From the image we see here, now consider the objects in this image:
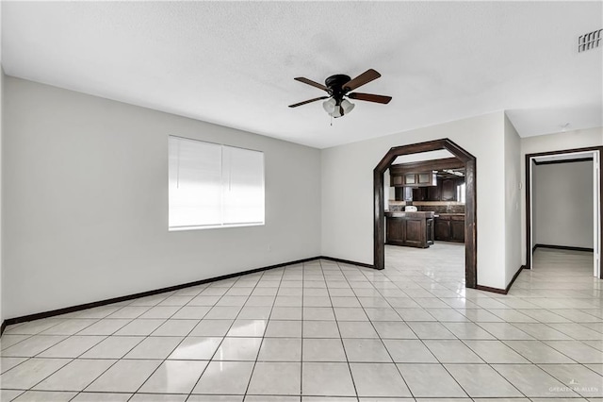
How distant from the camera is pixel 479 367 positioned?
6.65ft

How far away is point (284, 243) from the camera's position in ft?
17.7

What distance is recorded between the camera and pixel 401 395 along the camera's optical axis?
5.67 ft

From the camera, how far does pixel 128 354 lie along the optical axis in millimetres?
2219

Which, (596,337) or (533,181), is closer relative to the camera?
(596,337)

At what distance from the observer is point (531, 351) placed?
225 centimetres

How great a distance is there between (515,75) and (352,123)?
6.88ft

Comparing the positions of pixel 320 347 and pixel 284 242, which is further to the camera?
pixel 284 242

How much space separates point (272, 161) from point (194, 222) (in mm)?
1955

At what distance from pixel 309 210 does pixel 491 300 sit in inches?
141

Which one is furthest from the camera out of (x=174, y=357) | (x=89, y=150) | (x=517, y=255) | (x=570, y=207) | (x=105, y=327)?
(x=570, y=207)

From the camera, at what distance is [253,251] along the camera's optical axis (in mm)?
4895

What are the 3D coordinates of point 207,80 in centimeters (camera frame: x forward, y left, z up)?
(284, 103, 133)

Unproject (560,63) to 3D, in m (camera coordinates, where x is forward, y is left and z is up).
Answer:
(2.49, -2.50, 1.32)

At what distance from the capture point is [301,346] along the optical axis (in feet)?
7.64

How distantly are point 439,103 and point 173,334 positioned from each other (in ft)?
13.7

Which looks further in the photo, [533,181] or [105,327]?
[533,181]

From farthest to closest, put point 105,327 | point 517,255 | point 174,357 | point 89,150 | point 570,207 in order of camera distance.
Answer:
point 570,207
point 517,255
point 89,150
point 105,327
point 174,357

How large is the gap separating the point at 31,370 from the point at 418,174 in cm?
909

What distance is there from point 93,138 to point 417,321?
444cm

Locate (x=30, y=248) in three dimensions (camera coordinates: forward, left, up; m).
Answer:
(2.81, 2.96, -0.52)

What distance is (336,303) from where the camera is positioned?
133 inches

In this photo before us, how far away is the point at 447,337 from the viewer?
2502mm
